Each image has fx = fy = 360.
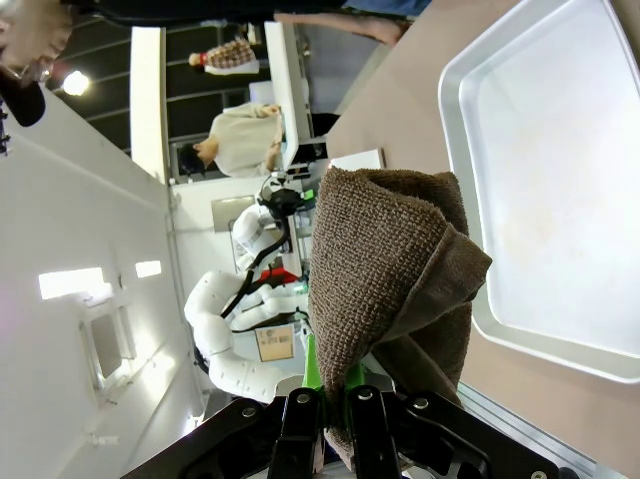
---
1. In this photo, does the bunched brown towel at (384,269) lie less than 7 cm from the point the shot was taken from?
No.
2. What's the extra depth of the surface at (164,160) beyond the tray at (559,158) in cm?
Relative to the tray at (559,158), the surface at (164,160) is further back by 524.3 cm.
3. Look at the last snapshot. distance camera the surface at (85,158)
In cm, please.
Along the camera's viewing axis, the surface at (85,158) is 283.4 cm out.
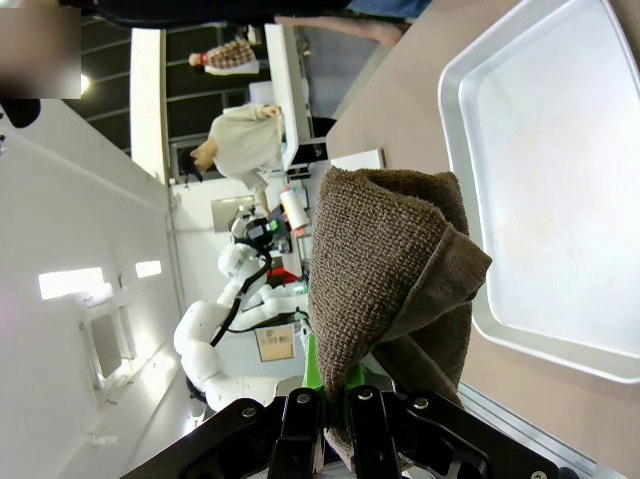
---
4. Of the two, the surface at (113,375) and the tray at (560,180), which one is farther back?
In this photo, of the surface at (113,375) and the tray at (560,180), the more distant one is the surface at (113,375).
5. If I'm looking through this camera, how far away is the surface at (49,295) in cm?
From the look of it, the surface at (49,295) is 196.4 cm from the camera.
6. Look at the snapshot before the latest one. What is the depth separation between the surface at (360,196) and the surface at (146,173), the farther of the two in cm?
Subtracting the depth of the surface at (360,196) from that of the surface at (146,173) gives 471.5 cm.
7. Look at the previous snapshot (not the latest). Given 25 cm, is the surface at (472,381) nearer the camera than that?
No.
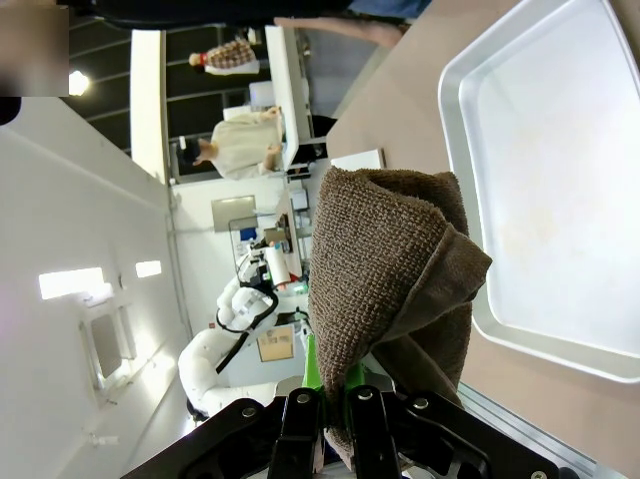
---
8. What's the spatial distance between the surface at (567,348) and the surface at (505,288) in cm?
Straight-line distance, the surface at (567,348) to the surface at (505,288): 12.6 cm.
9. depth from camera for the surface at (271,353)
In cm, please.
The distance between the lens and the surface at (271,353) is 331.4 cm.
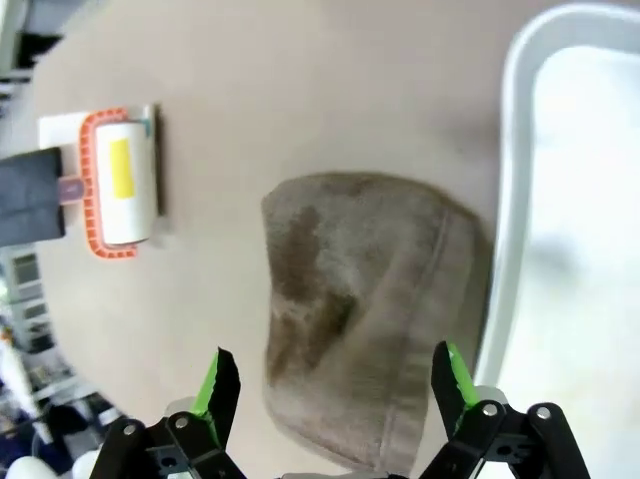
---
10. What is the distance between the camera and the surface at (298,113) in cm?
Relative to the camera, the surface at (298,113) sits at a depth of 23.3 cm.
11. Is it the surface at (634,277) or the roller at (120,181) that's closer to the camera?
Of the surface at (634,277) and the roller at (120,181), the lower depth value goes to the surface at (634,277).
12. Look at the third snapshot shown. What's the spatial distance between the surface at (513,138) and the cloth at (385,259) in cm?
Taking depth into account, the surface at (513,138) and the cloth at (385,259) are 34.8 cm apart.
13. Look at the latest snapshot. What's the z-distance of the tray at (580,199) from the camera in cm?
Relative to the camera, the tray at (580,199) sits at a depth of 15.8 cm.
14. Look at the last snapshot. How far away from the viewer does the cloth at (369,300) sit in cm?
From the lens, the cloth at (369,300) is about 19.4 cm away.
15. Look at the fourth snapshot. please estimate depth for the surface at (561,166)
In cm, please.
The depth of the surface at (561,166) is 15.9 cm.
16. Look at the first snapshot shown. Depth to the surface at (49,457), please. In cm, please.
The depth at the surface at (49,457) is 142.8 cm.
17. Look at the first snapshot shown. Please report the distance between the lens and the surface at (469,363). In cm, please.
The estimated depth of the surface at (469,363) from the camera is 52.6 cm.
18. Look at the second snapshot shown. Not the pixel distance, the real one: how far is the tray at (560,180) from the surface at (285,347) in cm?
The tray at (560,180) and the surface at (285,347) sit about 324.2 cm from each other.
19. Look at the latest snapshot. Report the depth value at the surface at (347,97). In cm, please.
From where the picture was taken, the surface at (347,97) is about 21.3 cm away.
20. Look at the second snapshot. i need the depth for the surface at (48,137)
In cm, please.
Looking through the camera, the surface at (48,137) is about 213.7 cm away.
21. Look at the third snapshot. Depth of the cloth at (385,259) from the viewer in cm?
The cloth at (385,259) is at a depth of 10.6 cm.
